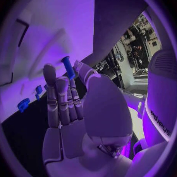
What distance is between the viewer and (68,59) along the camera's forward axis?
11.5 cm

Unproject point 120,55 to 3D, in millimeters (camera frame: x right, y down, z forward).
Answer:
(901, -747, 1190)

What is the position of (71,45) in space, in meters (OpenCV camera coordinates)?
(-0.036, -0.073, 0.093)

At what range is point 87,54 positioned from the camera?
0.195m

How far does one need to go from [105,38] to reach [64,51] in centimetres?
14.2

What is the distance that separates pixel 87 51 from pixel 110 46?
190 millimetres

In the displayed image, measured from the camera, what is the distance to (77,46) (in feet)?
0.366

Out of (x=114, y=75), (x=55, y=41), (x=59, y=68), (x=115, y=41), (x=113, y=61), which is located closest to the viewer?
(x=55, y=41)

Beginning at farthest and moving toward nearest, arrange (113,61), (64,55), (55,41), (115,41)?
(113,61) > (115,41) > (64,55) > (55,41)

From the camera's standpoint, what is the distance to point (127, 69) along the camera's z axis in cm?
242.6

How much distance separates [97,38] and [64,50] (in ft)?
0.325

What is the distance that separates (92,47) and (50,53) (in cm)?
14.5

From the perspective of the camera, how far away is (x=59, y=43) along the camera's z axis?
0.216ft

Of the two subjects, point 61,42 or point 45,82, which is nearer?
point 61,42

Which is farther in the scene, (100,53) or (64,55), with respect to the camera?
(100,53)

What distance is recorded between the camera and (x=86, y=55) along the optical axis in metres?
0.192

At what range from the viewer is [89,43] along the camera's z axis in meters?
0.131

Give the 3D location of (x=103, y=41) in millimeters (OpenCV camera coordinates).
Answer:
(55, -139, 160)

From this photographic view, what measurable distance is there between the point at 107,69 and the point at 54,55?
1.572 metres

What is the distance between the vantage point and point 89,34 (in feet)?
0.312

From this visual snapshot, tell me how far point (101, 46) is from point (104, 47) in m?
0.031

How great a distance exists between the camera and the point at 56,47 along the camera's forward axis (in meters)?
0.068
